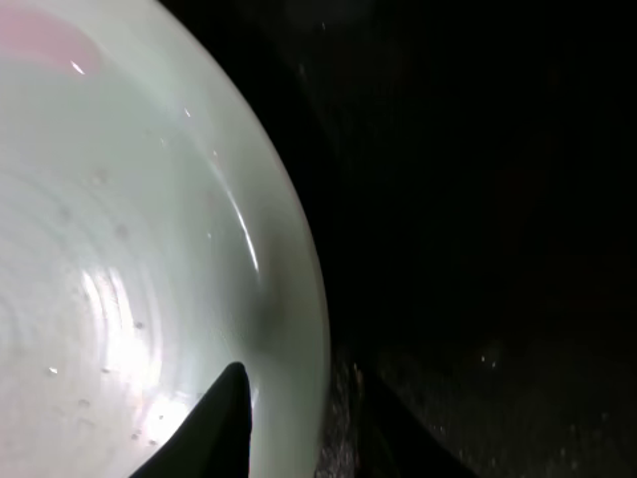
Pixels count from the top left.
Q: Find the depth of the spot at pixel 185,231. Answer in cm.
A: About 10.0 centimetres
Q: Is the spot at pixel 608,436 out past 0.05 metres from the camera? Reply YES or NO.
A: YES
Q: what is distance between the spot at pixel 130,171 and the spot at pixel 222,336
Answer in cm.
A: About 4.5 centimetres
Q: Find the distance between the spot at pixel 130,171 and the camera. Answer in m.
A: About 0.097 metres
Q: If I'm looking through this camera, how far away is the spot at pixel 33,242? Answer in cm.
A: About 10.0 centimetres
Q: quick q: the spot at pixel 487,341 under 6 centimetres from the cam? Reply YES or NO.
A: NO
